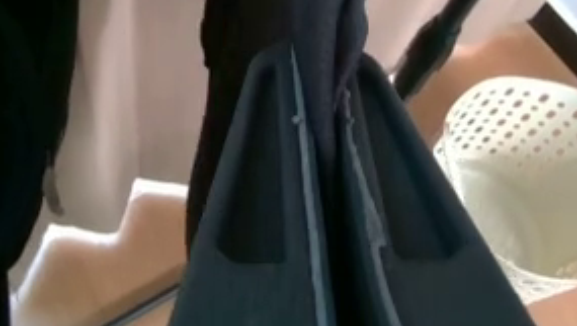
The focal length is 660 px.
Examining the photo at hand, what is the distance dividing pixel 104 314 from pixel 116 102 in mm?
463

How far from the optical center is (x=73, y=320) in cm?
117.8

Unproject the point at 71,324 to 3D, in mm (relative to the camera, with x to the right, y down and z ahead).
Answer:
(-382, 283, 1174)

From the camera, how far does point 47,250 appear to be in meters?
1.218

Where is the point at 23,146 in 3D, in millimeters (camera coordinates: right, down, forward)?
(-110, -7, 268)

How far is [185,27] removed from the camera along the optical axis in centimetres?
82.0

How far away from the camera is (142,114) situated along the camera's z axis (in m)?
1.028

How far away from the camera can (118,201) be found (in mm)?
1185

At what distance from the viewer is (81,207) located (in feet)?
3.684

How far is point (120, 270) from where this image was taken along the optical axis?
123.6 cm

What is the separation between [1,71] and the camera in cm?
26.6

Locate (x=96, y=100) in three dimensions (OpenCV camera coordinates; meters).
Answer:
(-0.246, -0.081, 0.826)

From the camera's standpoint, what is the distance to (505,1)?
4.713 feet
